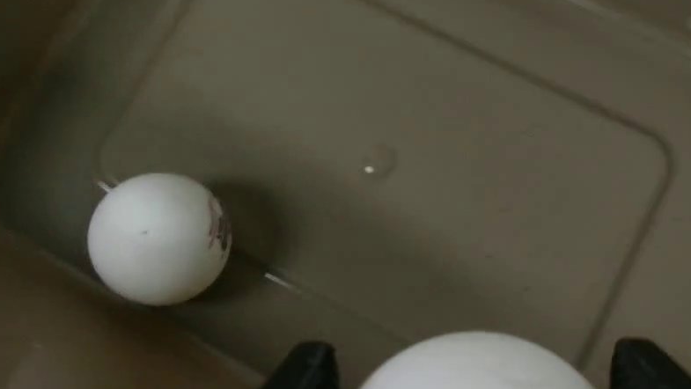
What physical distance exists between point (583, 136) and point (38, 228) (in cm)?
18.2

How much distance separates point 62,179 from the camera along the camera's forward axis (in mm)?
282

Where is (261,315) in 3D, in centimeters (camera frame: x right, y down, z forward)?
(-2.6, 3.9, 26.1)

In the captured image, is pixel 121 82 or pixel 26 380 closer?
pixel 26 380

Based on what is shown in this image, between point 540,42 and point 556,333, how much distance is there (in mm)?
97

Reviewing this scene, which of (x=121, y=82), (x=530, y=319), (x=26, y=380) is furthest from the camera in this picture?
(x=121, y=82)

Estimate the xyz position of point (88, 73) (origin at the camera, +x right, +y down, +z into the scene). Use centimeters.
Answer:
(-8.7, -4.1, 28.8)

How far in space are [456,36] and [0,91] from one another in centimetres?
15.0

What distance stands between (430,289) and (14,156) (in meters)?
0.147

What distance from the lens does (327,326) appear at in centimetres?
25.7

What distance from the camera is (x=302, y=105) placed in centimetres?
27.4

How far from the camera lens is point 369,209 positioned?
0.862 feet

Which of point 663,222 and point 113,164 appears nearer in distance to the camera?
point 663,222

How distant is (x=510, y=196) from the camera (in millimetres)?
256

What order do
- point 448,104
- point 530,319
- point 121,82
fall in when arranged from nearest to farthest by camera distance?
point 530,319, point 448,104, point 121,82

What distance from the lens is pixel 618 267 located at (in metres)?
0.244

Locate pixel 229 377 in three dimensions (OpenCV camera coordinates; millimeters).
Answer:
(-36, 57, 257)

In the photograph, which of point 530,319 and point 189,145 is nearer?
point 530,319

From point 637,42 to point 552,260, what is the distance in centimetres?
8.0

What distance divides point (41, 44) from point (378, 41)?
11.2 centimetres

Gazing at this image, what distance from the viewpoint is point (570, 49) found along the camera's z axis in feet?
0.860

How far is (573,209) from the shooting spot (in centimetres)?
25.1

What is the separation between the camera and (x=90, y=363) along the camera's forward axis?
23.2cm
